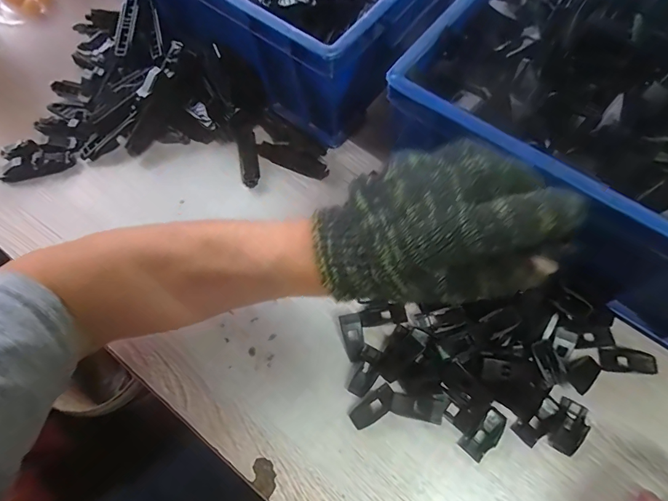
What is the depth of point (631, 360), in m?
0.33
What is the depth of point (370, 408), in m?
0.32
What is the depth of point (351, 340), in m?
0.34
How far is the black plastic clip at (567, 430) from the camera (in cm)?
31.3
